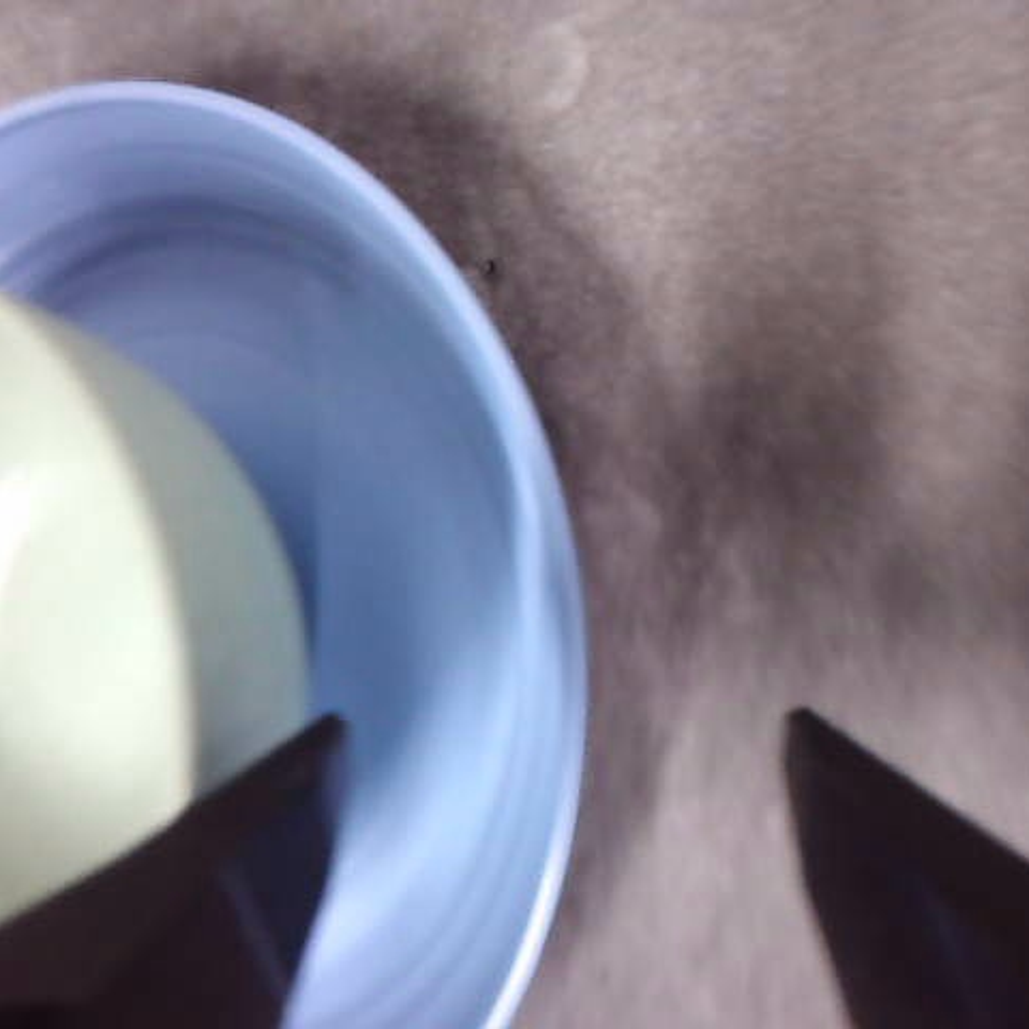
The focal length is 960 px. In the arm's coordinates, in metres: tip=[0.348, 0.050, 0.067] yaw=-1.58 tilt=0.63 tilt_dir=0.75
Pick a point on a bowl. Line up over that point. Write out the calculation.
Bowl: at (84, 642)
Spot straight below the gripper: (673, 707)
Gap right in the image ≈ -0.115 m
Gap up in the image ≈ 0.007 m
Image right, in the arm's axes = (cos(yaw), sin(yaw)) = (cos(-1.58), sin(-1.58)) = (-0.009, -1.000)
Image up, in the arm's axes = (-sin(yaw), cos(yaw)) = (1.000, -0.009)
Move = gap right · image right + gap up · image up = -0.115 · (-0.009, -1.000) + 0.007 · (1.000, -0.009) = (0.008, 0.115) m
New position = tip + move = (0.348, 0.050) + (0.008, 0.115) = (0.356, 0.165) m
Length of the move = √(0.008² + 0.115²) = 0.115 m
Already lined up (within 0.02 m)? 0.115 ≥ 0.02, so no
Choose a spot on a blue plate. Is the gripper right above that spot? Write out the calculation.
Blue plate: at (181, 219)
Spot straight below the gripper: (673, 707)
Gap right in the image ≈ -0.098 m
Gap up in the image ≈ 0.091 m
Image right, in the arm's axes = (cos(yaw), sin(yaw)) = (cos(-1.58), sin(-1.58)) = (-0.009, -1.000)
Image up, in the arm's axes = (-sin(yaw), cos(yaw)) = (1.000, -0.009)
Move = gap right · image right + gap up · image up = -0.098 · (-0.009, -1.000) + 0.091 · (1.000, -0.009) = (0.092, 0.097) m
New position = tip + move = (0.348, 0.050) + (0.092, 0.097) = (0.440, 0.147) m
Length of the move = √(0.092² + 0.097²) = 0.134 m
Lined up (within 0.02 m)? 0.134 ≥ 0.02, so no
